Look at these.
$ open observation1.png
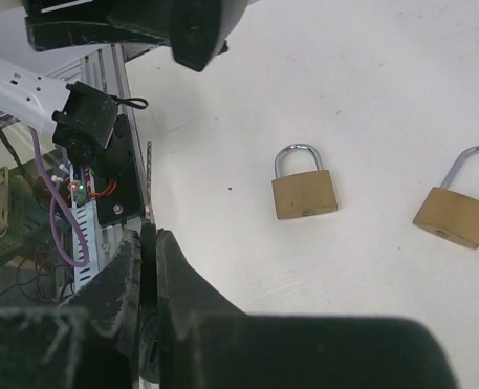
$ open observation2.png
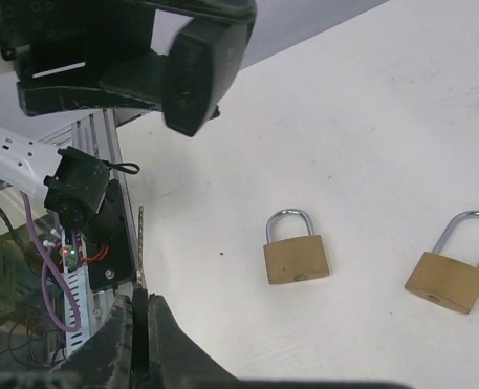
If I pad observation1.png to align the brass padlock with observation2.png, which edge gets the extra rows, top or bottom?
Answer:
top
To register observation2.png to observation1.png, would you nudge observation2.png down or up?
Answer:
up
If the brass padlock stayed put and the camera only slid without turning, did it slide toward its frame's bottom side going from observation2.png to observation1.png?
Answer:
yes
